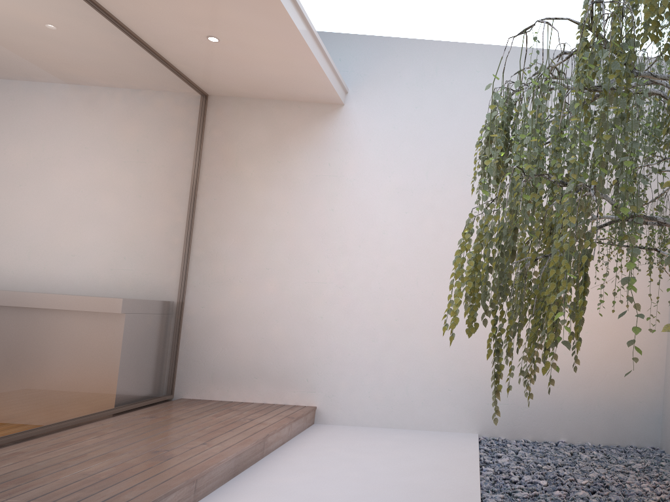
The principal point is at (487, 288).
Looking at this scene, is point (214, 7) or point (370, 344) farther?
point (370, 344)

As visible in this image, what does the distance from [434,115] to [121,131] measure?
219 cm

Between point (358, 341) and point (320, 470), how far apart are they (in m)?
1.43

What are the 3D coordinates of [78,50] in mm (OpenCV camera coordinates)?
(-2324, -1327, 3072)

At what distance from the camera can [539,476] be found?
3368mm

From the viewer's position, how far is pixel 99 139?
3303 millimetres

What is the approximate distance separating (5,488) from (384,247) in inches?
109

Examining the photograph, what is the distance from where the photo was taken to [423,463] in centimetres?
343

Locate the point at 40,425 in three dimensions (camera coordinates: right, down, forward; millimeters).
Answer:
(-2464, 756, 3032)

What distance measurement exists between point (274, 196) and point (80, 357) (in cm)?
179

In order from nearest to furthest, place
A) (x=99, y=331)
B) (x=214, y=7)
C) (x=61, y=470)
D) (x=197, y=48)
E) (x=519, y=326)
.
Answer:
(x=519, y=326) < (x=61, y=470) < (x=214, y=7) < (x=99, y=331) < (x=197, y=48)

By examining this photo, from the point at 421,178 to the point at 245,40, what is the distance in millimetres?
1576

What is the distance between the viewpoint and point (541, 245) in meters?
2.27

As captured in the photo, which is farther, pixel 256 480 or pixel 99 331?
pixel 99 331

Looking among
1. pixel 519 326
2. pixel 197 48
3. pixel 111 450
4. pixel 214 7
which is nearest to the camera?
pixel 519 326

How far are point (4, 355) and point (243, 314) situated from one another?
1.72 meters

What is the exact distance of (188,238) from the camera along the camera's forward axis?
4.39m

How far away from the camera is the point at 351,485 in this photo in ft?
9.55

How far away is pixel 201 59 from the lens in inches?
151

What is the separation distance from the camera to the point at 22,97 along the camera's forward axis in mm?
2734

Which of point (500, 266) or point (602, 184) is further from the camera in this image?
point (602, 184)

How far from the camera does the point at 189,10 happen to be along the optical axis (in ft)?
10.5

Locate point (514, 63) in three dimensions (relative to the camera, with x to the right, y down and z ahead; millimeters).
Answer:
(170, -1876, 4581)
